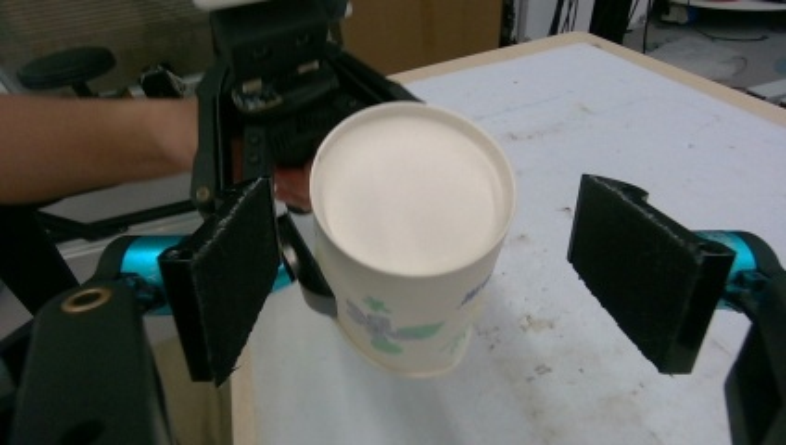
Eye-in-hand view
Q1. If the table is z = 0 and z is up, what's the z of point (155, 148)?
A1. 4.1 inches

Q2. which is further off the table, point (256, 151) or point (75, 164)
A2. Point (256, 151)

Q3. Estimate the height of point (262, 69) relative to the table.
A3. 6.5 inches

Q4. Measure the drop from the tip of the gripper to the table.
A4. 5.6 inches

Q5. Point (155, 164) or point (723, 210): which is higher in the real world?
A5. Point (155, 164)

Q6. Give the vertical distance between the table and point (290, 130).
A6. 5.4 inches

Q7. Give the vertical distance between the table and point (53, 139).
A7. 4.4 inches

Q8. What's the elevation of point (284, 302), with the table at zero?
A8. 0.0 inches

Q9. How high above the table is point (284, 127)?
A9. 5.5 inches

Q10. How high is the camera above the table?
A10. 8.8 inches

